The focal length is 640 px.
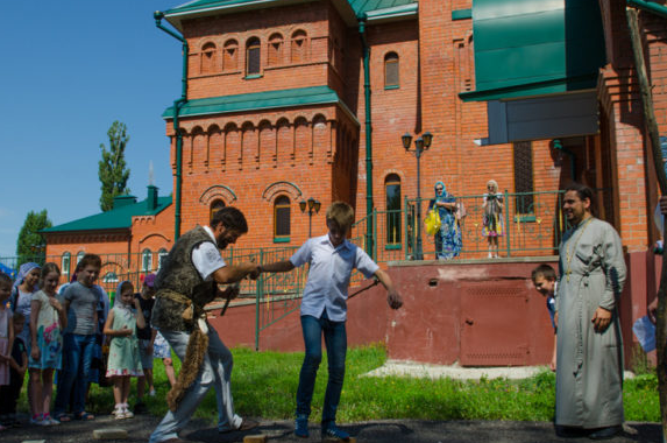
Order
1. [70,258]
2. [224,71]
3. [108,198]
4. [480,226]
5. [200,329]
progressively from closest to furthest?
[200,329], [480,226], [224,71], [70,258], [108,198]

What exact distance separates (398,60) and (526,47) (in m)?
14.4

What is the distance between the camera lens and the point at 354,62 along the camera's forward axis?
26.4 meters

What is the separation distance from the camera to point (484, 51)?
12.0 metres

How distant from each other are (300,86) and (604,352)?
66.3ft

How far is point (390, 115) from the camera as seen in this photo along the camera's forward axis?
25319 millimetres

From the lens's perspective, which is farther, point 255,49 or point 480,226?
point 255,49

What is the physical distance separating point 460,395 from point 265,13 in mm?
20897

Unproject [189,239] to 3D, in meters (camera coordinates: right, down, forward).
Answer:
(-1.21, 0.15, 5.29)

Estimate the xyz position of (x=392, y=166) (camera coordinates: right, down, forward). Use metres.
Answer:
(2.27, -2.12, 25.10)

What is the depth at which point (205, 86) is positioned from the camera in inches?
1008

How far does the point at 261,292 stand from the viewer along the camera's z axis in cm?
1638

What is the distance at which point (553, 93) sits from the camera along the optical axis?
37.0 feet

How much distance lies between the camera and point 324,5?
24.5 metres

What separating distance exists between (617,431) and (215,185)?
2038 centimetres

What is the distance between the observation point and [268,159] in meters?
24.2

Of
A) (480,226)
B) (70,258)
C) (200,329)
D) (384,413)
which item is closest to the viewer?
(200,329)

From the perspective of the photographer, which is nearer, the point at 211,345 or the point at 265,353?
the point at 211,345

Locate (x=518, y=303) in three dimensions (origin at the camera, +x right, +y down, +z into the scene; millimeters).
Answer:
(3175, 1420, 11212)

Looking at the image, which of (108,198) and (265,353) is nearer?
(265,353)

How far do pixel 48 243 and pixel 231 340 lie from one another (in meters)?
21.9

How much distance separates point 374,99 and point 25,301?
65.6ft

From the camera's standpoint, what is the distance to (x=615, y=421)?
18.1 ft
